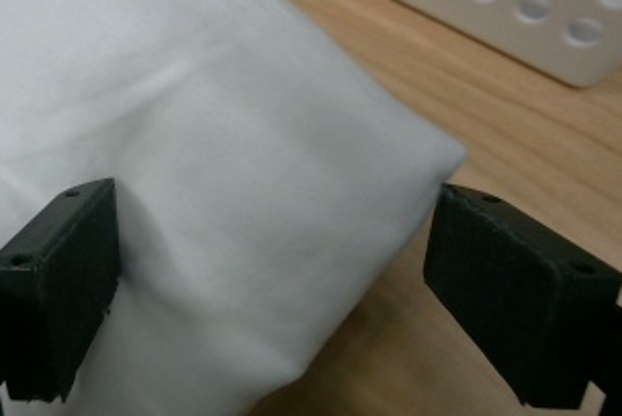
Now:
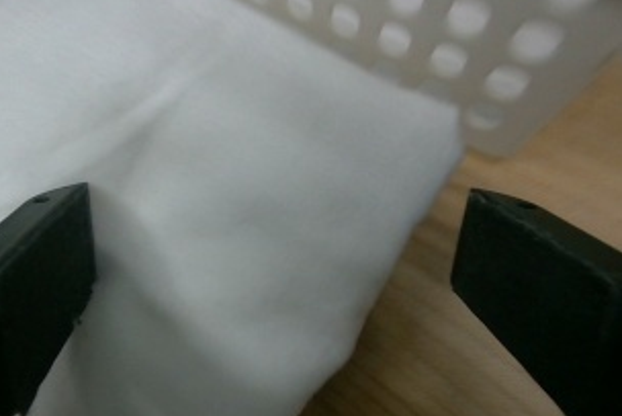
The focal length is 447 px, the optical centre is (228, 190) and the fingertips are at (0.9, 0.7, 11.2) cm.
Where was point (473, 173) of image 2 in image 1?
[554, 98]
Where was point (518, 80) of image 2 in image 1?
out of view
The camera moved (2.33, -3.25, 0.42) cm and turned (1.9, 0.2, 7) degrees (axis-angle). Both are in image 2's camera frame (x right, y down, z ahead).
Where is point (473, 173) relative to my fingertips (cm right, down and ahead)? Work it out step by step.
In image 1: (554, 98)
Lens distortion: small
With the camera's turn undone = (554, 98) rotated by (-1.9, -0.2, -7) degrees = (537, 75)
Parallax in y = 75 - 173 = -98 px
Pixels from centre = 75 - 190 = -115 px
Depth = (focal length · move down - pixels from centre · move ahead) / parallax = (447 · (-3.25) - (-115) · 0.42) / (-98) = (-1452.75 - (-48.3)) / (-98) = -1404.45 / (-98) = 14.3 cm
Right of the camera = (x - centre x) · depth / focal length = (473 - 228) · 14.3 / 447 = 7.8 cm
Down from the camera = (y - centre y) · depth / focal length = (173 - 190) · 14.3 / 447 = -0.5 cm
Offset = (right, down, depth) - fingertips = (7.8, -0.5, 14.3) - (0.9, 0.7, 11.2) = (6.9, -1.2, 3.1) cm
Between the fingers? no
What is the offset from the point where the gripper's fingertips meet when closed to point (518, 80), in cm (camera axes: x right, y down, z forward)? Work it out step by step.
In image 1: out of view, so can't triangulate
Depth by eye ≈ 11.0 cm
Right of the camera = (x - centre x) · depth / focal length = (518 - 228) · 11.0 / 447 = 7.1 cm
Down from the camera = (y - centre y) · depth / focal length = (80 - 190) · 11.0 / 447 = -2.7 cm
Offset = (right, down, depth) - fingertips = (7.1, -2.7, 11.0) - (0.9, 0.7, 11.2) = (6.2, -3.4, -0.2) cm
Between the fingers? no
